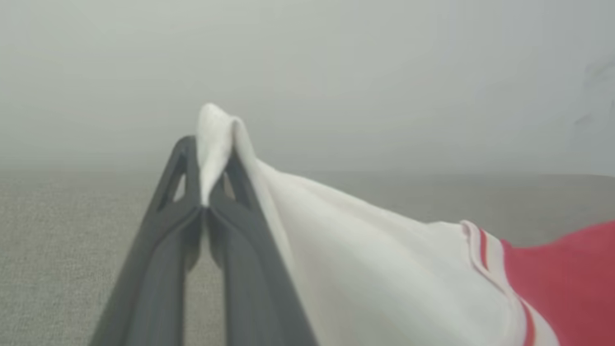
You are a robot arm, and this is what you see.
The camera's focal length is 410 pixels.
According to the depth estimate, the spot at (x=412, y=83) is 62.5 centimeters from the camera.
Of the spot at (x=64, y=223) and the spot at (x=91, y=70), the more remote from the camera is the spot at (x=91, y=70).
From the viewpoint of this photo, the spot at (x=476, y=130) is 72.1 centimeters away.
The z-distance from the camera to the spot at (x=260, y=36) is 49.9 centimeters.
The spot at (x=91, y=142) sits 49.1 centimeters from the camera.
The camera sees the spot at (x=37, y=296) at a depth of 23.7 centimeters.
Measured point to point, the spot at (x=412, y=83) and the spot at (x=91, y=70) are 45.3 centimeters apart.
